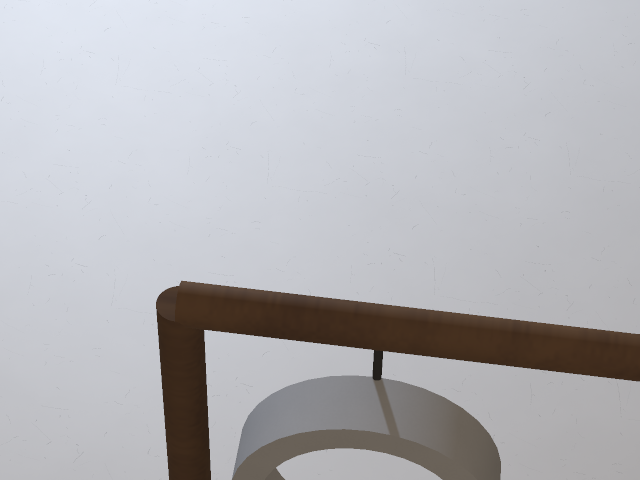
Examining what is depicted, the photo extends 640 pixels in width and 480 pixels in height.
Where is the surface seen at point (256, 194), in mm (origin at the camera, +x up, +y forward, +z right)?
(32, 1335, -45)

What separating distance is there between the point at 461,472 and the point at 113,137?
75.6 centimetres

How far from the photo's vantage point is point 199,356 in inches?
26.17

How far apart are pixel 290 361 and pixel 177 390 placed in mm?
560

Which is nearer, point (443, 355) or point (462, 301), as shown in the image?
point (443, 355)

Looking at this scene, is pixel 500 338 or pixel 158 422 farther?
pixel 158 422

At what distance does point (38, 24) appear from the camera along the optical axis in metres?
1.46

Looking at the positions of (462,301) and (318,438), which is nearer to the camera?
(318,438)

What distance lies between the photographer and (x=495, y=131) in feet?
4.54

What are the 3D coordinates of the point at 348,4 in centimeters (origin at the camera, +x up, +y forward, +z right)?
(18.5, 147.6, 2.2)

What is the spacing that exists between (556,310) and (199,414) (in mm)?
613

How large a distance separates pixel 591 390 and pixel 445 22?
0.37 metres

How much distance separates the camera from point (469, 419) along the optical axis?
672 millimetres

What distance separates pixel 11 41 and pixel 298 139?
9.60 inches

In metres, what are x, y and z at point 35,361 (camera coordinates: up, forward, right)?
(-0.079, 1.230, -0.186)

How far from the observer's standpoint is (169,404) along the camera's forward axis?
68.3 cm

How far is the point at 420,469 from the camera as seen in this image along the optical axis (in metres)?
1.18

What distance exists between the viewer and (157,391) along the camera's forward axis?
1214 millimetres

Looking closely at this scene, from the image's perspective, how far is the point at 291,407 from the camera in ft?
2.19

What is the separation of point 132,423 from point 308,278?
16.7cm

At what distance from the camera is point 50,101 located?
1396 mm
